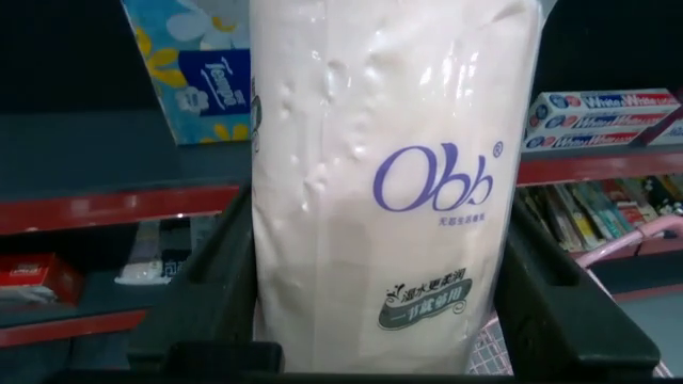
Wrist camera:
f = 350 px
**Question:** How far does the camera sit from the spot at (18, 312) (cm)? A rough figure will do. Leave out the unit.
**Answer:** 69

**Question:** How far does the camera sit from the spot at (48, 92) (cm)? A rough figure will do. Leave out the unit.
**Answer:** 44

**Question:** How far does the camera sit from the spot at (49, 349) (cm)? A rough figure will do. Leave out the unit.
**Answer:** 100

**Question:** How far does the camera sit from the spot at (672, 184) (cm)? A rough figure will do. Leave out the unit.
**Answer:** 114

**Question:** How far does the camera sit from the spot at (180, 21) (cm)? A rough figure will do. Leave out the unit.
**Answer:** 32

**Question:** How far does the camera sit from the spot at (30, 47) (cm)? A rough figure will do. Leave out the unit.
**Answer:** 40

**Question:** What is the depth value of the spot at (648, 108) (cm)? A rough figure will do. Leave out the unit.
**Answer:** 47

